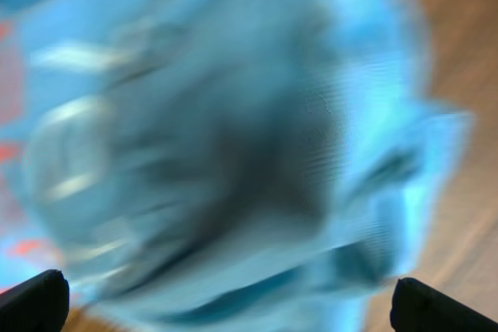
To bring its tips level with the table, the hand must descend 100 mm.
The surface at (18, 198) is 0 mm above the table.
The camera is 183 mm above the table.
